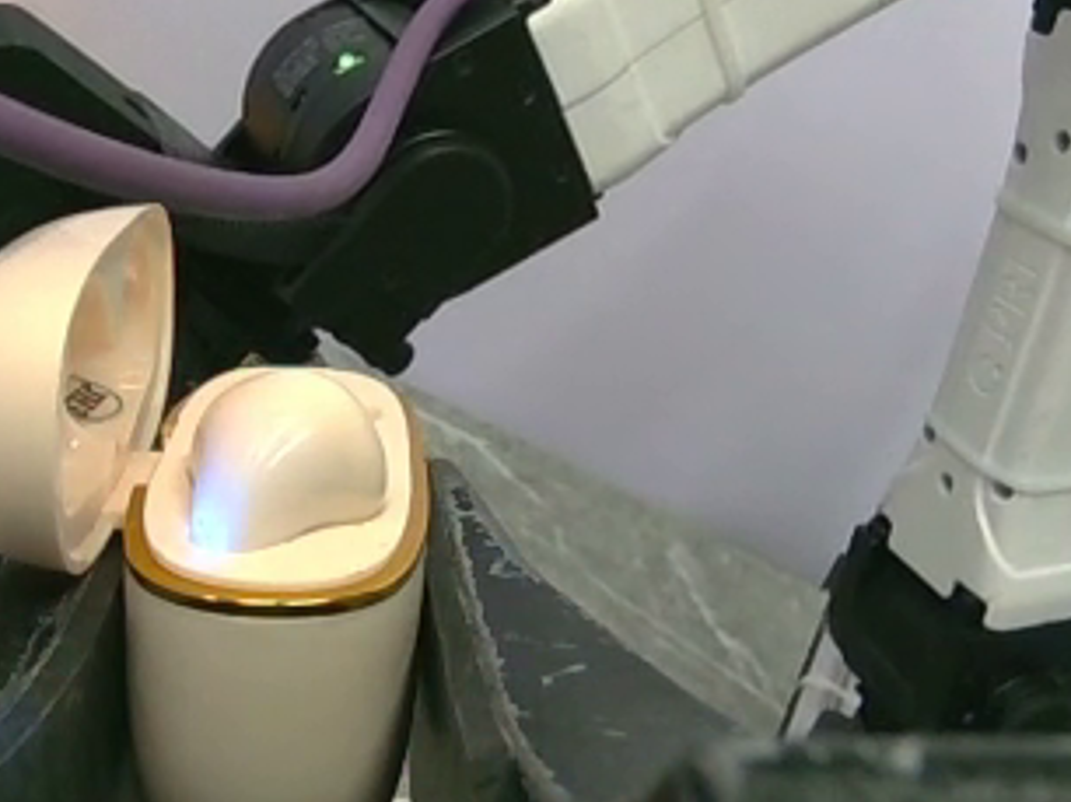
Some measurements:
I'm about to grab the earbud at (285, 460). How wide is it (mm)? Just the number.
15
Guess how far the cream charging case is from the lens. In mm, please. Just the number.
98
camera to the earbud at (285, 460) distance pls
In mm, please. Just the number.
100
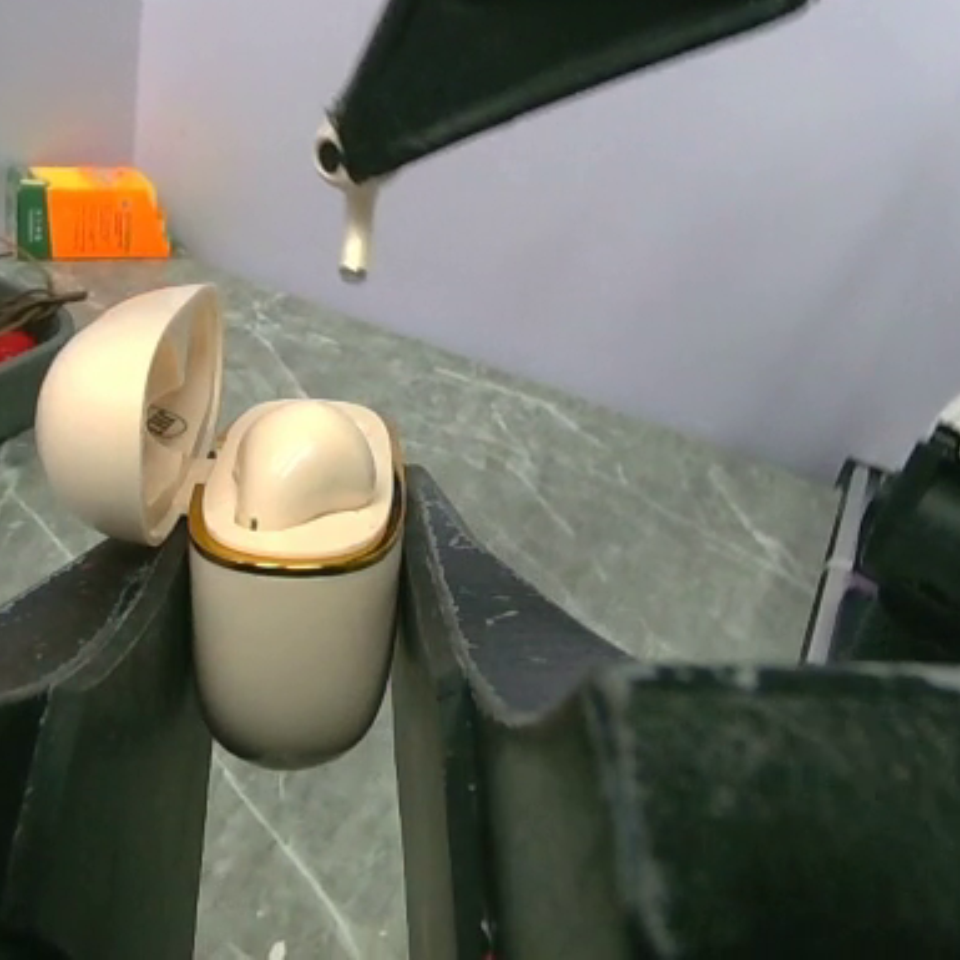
I'm about to grab the small round white earbud at (302, 462). How wide is it (mm)? Just the number.
14
Guess how far the small round white earbud at (302, 462) is from the lens. In mm, please. Just the number.
98
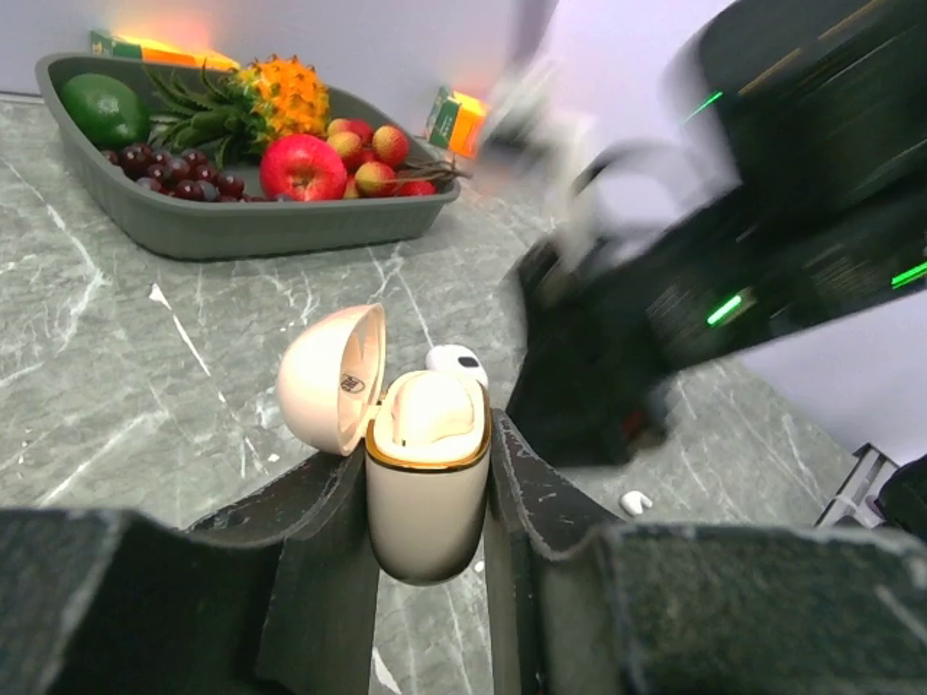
Guess how far the charging case is from the lens. In mm, please. Just the number.
91
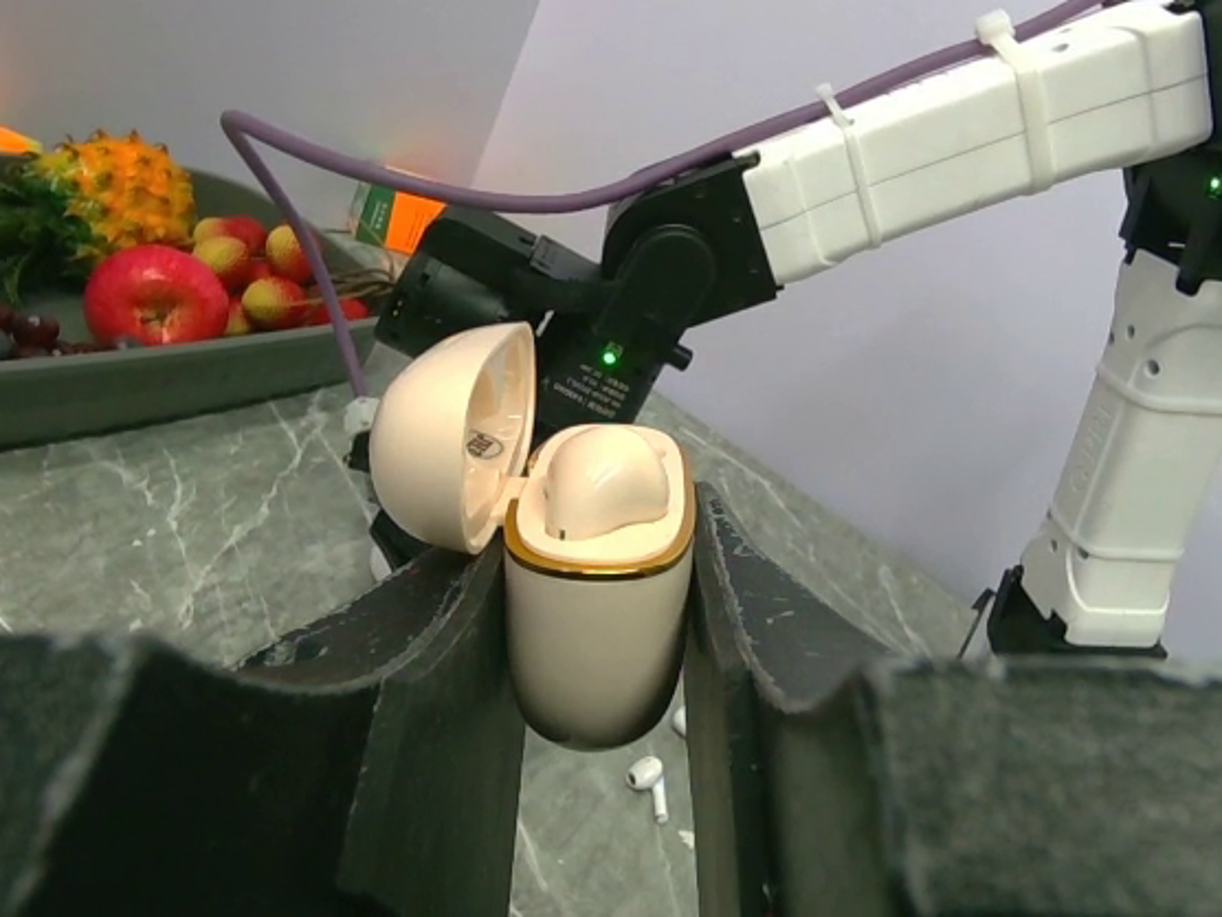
Guess how far the small round white earbud at (605, 478) is from the lens. In mm, please. Just the number.
98
